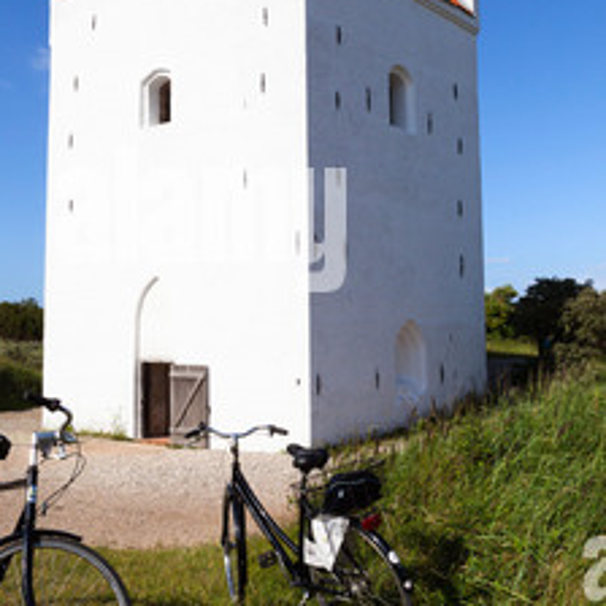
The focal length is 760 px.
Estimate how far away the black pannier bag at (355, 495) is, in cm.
420.3
